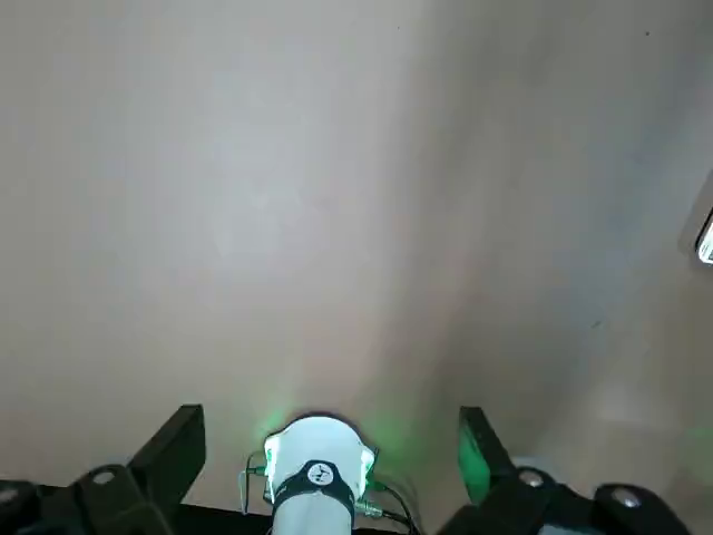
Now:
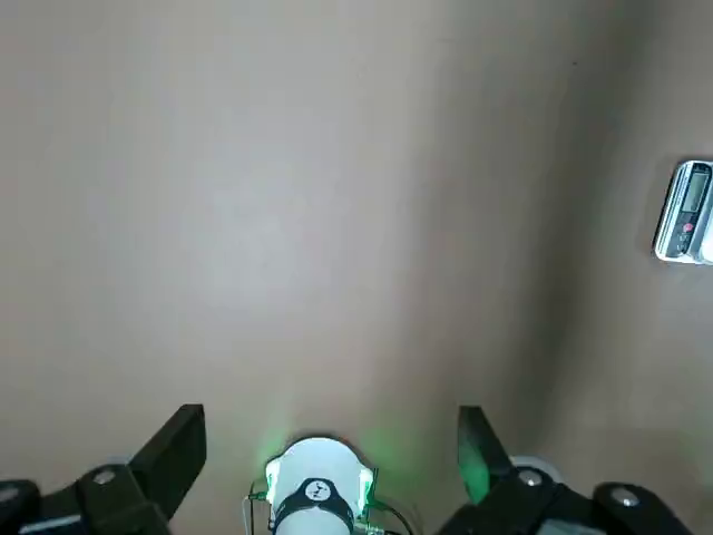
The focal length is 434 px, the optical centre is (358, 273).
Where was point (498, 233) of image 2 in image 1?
[532, 221]
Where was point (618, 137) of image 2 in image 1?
[680, 125]
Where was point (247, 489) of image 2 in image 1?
[244, 462]
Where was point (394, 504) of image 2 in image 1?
[393, 484]
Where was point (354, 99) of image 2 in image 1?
[392, 57]
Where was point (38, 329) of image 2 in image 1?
[25, 286]
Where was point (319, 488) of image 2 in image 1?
[322, 472]
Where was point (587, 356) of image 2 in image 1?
[606, 354]
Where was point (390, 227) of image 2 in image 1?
[417, 206]
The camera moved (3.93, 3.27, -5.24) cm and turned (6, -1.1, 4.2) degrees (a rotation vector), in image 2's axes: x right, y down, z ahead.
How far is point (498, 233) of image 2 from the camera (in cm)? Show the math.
Same point in image 1: (532, 221)
Lens distortion: small
Without the rotation = (532, 221) rotated by (-6, 1.1, -4.2) degrees = (538, 254)
Shift in x = 538 - 498 = 40 px
Pixels from centre = 538 - 358 = 180 px
Depth = (focal length * move right - pixels from centre * move ahead) / shift = (434 * 3.93 - 180 * (-5.24)) / 40 = (1705.62 - (-943.2)) / 40 = 2648.82 / 40 = 66.2 cm
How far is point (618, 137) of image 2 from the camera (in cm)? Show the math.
Same point in image 1: (680, 125)
Lens distortion: small
Without the rotation = (680, 125) rotated by (-6, 1.1, -4.2) degrees = (672, 150)
Shift in x = 672 - 618 = 54 px
Pixels from centre = 672 - 358 = 314 px
Depth = (focal length * move right - pixels from centre * move ahead) / shift = (434 * 3.93 - 314 * (-5.24)) / 54 = (1705.62 - (-1645.36)) / 54 = 3350.98 / 54 = 62.1 cm
